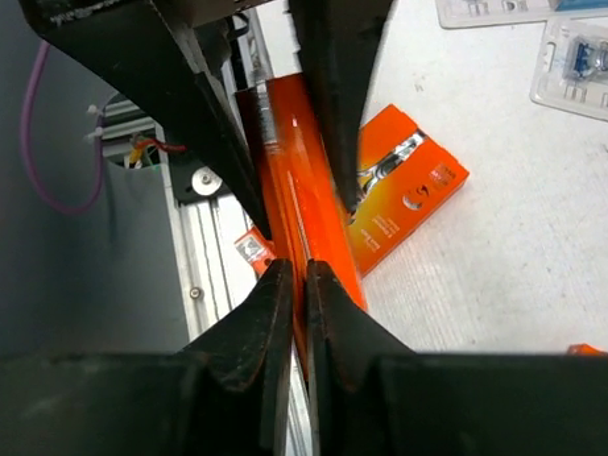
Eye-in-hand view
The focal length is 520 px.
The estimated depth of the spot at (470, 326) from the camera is 45.0 centimeters.
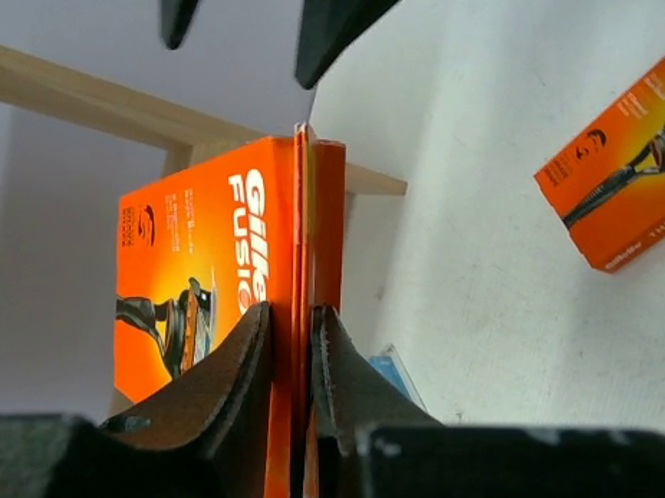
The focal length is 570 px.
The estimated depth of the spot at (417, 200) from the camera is 61.9 centimeters.
